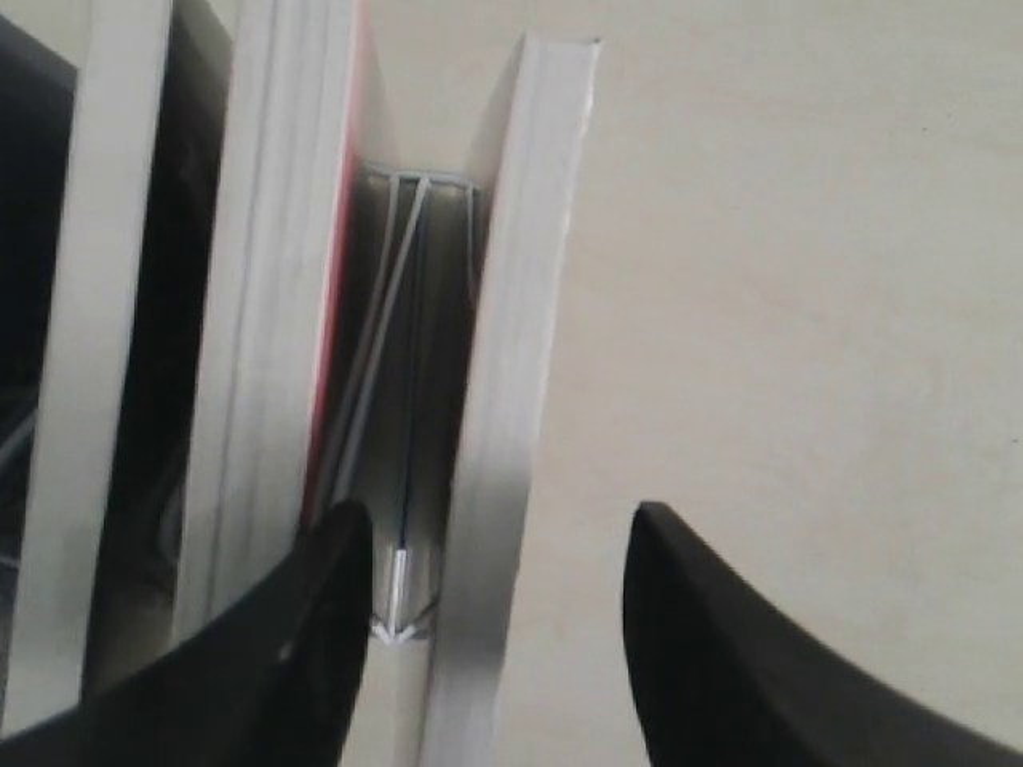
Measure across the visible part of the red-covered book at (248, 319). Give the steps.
Real size ≈ 1.7 cm
Edges: (205, 315), (323, 328)
Size in pixels = √((323 − 205)² + (328 − 315)²) = 119 px
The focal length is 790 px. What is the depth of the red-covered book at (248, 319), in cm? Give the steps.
Distance = focal length × real size / size in pixels = 790 × 1.7 / 119 = 11.3 cm
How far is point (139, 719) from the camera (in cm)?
6.4
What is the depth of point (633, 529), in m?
0.11
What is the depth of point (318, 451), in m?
0.12
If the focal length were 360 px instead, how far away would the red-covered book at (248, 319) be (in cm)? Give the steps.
Distance = focal length × real size / size in pixels = 360 × 1.7 / 119 = 5.1 cm
